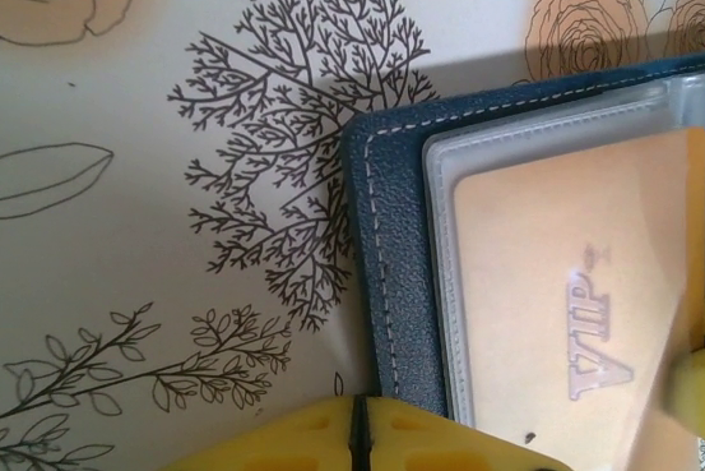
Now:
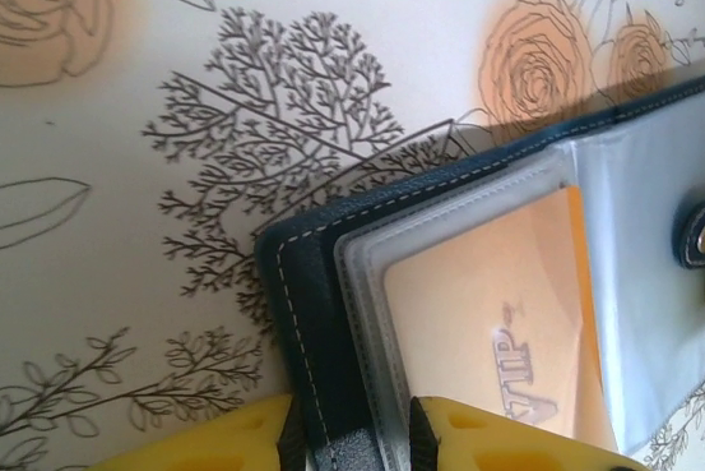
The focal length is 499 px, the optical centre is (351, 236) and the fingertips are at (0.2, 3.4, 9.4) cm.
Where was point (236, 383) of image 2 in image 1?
[264, 365]
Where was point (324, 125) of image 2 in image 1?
[359, 94]
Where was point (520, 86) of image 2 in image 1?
[569, 56]
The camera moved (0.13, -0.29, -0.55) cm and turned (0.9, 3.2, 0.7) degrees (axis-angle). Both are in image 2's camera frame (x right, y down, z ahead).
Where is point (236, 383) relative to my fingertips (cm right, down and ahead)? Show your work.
Same point in image 1: (264, 365)
Lens distortion: small
Corrected for the turn = (264, 365) rotated by (-0.9, -3.2, -0.7) degrees = (236, 376)
Disparity in y = 376 - 383 = -7 px, too small to triangulate
Estimated depth ≈ 8.9 cm
Right of the camera = (x - centre x) · depth / focal length = (236 - 351) · 8.9 / 499 = -2.1 cm
Down from the camera = (y - centre y) · depth / focal length = (383 - 236) · 8.9 / 499 = 2.6 cm
Offset = (right, down, depth) - fingertips = (-2.1, 2.6, 8.9) - (0.2, 3.4, 9.4) = (-2.3, -0.8, -0.5) cm
Would closing now pinch that exact spot? maybe
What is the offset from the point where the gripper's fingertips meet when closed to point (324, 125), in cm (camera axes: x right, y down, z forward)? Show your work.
Same point in image 1: (359, 94)
Lens distortion: small
Corrected for the turn = (359, 94) rotated by (-0.9, -3.2, -0.7) degrees = (329, 102)
Disparity in y = 102 - 125 = -23 px
Pixels from centre = 102 - 236 = -134 px
Depth = (focal length · move down - pixels from centre · move ahead) / disparity = (499 · (-0.29) - (-134) · (-0.55)) / (-23) = (-144.71 - 73.7) / (-23) = -218.41 / (-23) = 9.5 cm
Right of the camera = (x - centre x) · depth / focal length = (324 - 351) · 9.5 / 499 = -0.5 cm
Down from the camera = (y - centre y) · depth / focal length = (125 - 236) · 9.5 / 499 = -2.1 cm
Offset = (right, down, depth) - fingertips = (-0.5, -2.1, 9.5) - (0.2, 3.4, 9.4) = (-0.7, -5.5, 0.1) cm
Would closing now pinch that exact spot? no
